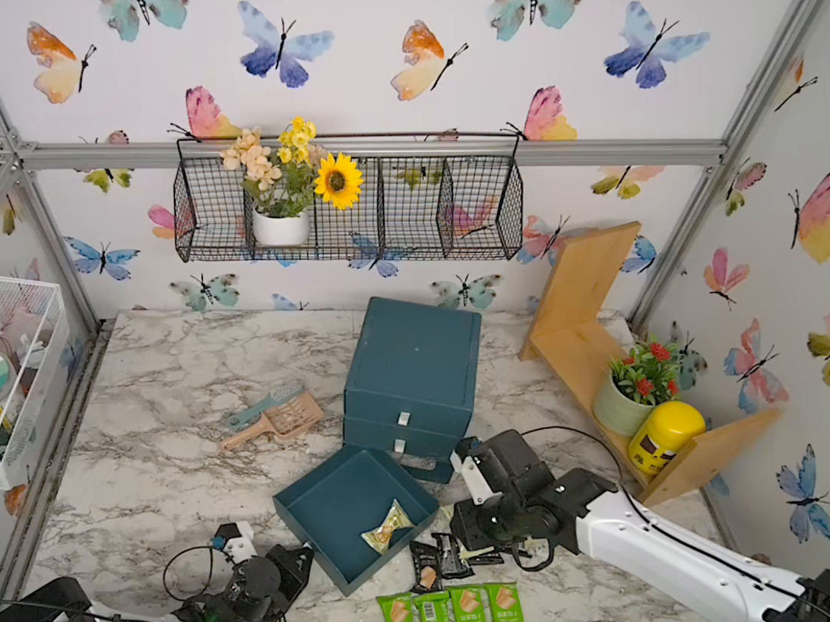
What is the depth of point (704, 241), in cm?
106.1
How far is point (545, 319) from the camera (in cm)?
106.9
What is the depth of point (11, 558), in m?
0.96
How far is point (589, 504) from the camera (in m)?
0.58
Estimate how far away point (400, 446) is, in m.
0.90
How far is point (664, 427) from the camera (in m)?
0.84
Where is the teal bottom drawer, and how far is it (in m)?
(334, 509), 0.950 m
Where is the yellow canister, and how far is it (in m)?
(667, 430), 0.843 m
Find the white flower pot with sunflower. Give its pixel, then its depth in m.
(284, 178), 0.878 m
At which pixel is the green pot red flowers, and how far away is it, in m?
(646, 377), 0.883 m
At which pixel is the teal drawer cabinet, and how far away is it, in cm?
(410, 383), 83.9 cm
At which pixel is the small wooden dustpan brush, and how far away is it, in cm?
(289, 412), 108.2 cm
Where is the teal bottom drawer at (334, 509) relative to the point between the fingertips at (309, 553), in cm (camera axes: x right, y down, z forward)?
3.8, -5.3, 6.7
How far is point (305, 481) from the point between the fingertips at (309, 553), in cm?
11.2
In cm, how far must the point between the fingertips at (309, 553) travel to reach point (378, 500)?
14.9
